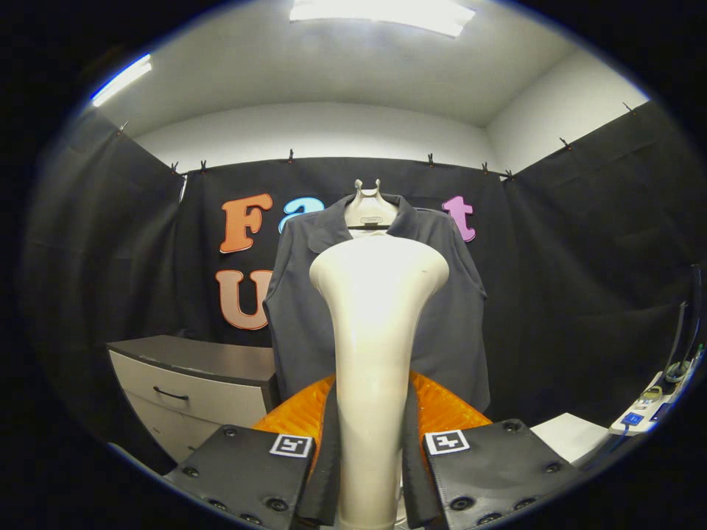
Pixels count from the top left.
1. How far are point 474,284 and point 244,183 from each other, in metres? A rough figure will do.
1.28 m.
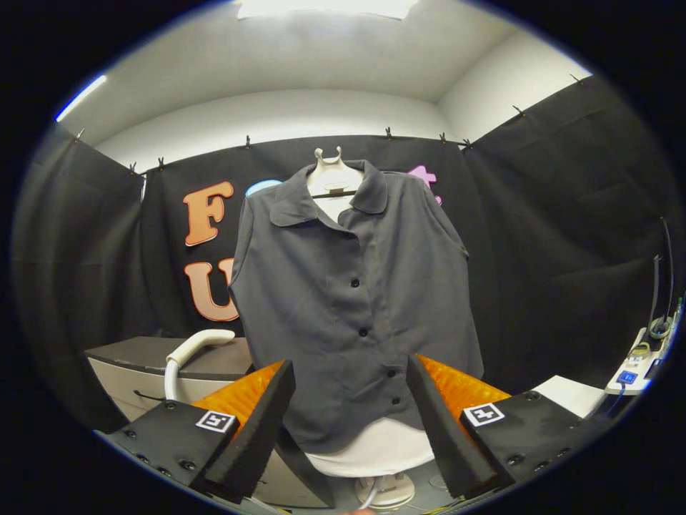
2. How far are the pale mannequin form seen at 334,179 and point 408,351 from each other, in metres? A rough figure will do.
0.43 m.
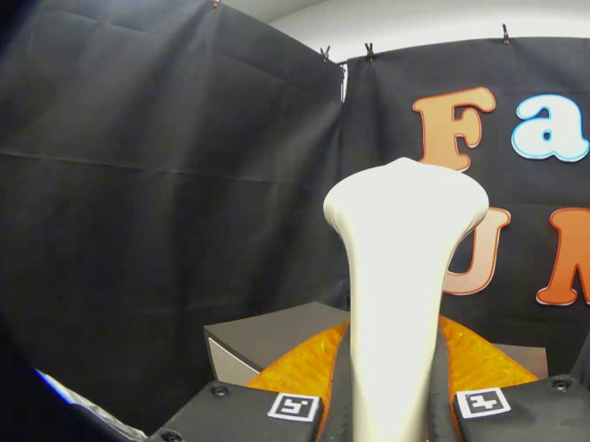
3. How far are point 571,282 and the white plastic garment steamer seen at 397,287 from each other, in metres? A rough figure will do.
0.83 m.
